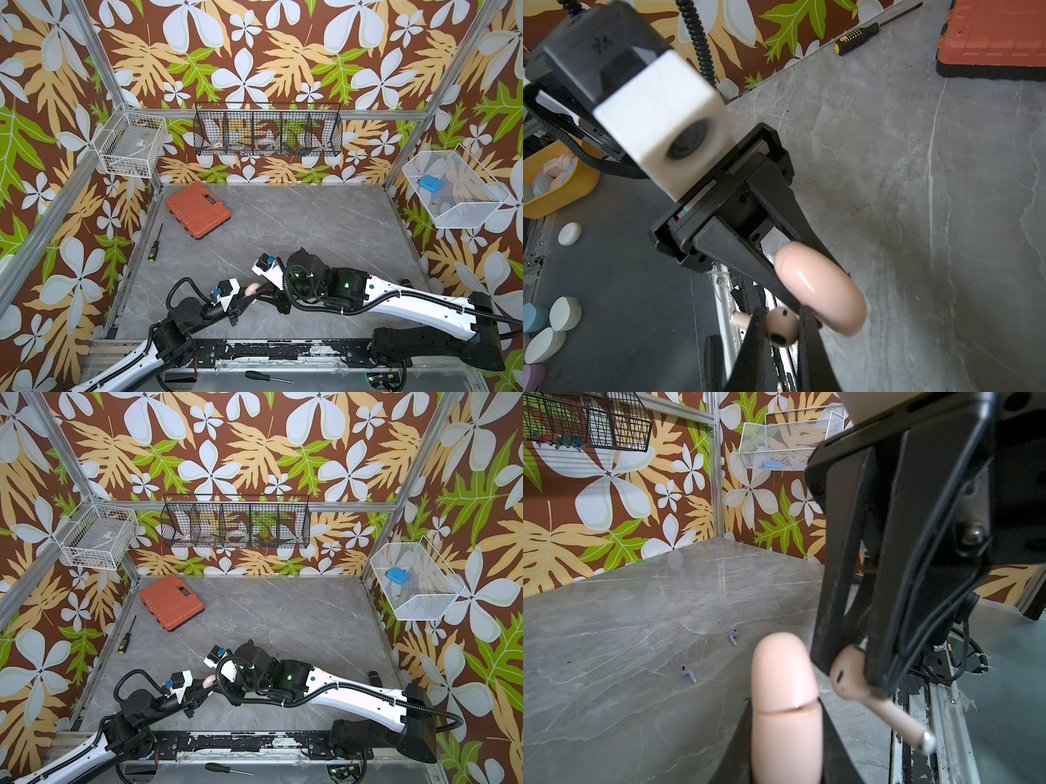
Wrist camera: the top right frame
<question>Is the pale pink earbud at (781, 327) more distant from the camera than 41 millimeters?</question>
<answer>yes</answer>
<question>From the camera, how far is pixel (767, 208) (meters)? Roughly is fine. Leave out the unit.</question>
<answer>0.13</answer>
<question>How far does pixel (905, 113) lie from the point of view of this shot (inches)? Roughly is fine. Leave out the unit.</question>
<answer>15</answer>
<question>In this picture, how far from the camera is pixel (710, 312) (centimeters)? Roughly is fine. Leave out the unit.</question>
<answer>33</answer>
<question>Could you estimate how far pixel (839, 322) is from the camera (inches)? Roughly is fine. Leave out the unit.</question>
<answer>4</answer>
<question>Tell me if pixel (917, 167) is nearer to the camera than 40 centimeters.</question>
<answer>yes</answer>
